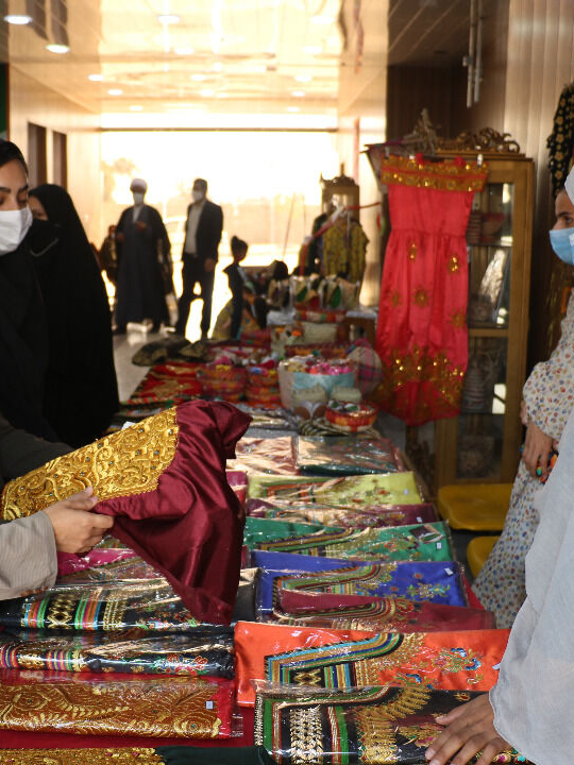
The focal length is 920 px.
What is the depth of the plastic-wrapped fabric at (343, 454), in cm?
274.2
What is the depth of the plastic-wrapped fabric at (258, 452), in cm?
277.0
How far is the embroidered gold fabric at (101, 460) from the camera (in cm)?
166.7
